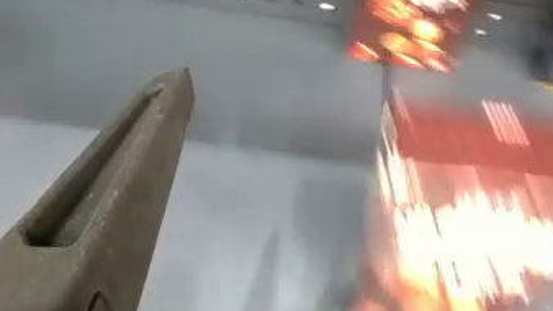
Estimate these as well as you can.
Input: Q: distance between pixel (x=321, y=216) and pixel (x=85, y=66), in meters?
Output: 0.226 meters
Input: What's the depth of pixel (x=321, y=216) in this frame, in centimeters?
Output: 36.9 centimeters
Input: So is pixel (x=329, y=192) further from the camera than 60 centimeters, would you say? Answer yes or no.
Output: no
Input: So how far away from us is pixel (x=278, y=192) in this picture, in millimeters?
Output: 380 millimeters
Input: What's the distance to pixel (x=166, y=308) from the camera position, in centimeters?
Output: 33.0 centimeters
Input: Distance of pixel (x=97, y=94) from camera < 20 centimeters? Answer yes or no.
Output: no
